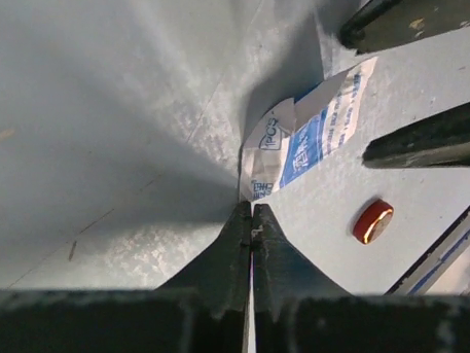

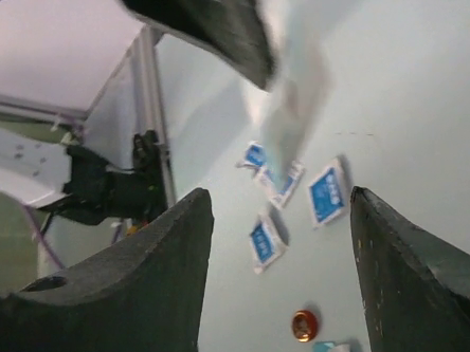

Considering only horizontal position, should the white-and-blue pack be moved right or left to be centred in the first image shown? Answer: Left.
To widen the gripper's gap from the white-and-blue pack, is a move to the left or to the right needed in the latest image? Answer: Left.
